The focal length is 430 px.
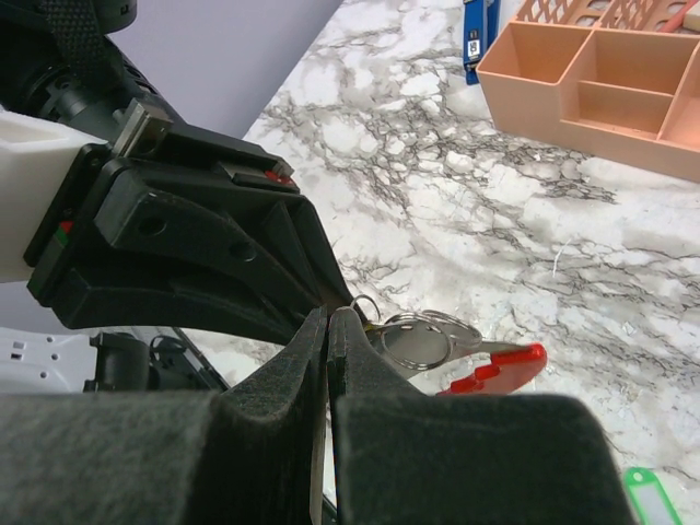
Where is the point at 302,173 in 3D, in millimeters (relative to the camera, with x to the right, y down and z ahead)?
(-69, -128, 605)

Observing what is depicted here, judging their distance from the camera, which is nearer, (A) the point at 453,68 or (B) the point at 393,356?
(B) the point at 393,356

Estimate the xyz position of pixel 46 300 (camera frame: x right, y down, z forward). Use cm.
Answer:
(-9.8, 1.1, 13.6)

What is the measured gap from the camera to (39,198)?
125 millimetres

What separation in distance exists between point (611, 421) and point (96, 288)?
13.94 inches

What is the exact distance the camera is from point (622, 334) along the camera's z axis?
1.123 feet

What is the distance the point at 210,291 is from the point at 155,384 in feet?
1.254

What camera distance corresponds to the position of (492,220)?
1.434 ft

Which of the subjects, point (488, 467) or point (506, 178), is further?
point (506, 178)

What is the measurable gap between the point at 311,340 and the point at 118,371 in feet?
1.310

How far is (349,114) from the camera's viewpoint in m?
0.607

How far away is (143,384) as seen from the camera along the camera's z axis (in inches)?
17.74

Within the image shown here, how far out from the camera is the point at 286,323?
0.181m

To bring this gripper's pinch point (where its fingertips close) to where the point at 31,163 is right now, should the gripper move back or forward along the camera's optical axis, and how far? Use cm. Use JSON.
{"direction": "back", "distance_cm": 3.1}

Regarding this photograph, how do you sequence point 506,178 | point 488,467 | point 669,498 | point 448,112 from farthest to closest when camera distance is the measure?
point 448,112
point 506,178
point 669,498
point 488,467

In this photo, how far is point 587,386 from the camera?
13.38 inches

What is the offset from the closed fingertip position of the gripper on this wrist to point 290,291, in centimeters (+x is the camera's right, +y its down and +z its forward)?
(-1.7, -0.8, 2.0)

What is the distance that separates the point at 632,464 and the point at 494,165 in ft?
0.977

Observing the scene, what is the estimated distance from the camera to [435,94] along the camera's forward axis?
1.783ft

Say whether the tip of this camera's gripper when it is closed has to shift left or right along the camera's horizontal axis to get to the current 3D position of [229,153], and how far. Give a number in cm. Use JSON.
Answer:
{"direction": "left", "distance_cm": 4.2}

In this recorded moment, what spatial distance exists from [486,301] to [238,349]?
0.303 meters

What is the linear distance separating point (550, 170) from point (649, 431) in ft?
0.810

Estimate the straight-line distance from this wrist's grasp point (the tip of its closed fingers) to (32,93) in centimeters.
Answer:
14.5

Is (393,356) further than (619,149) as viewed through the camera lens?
No

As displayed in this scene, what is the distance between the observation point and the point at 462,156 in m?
0.486

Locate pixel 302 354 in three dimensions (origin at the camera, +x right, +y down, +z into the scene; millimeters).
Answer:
(-11, 21, 99)

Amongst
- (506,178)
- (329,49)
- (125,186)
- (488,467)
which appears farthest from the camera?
(329,49)
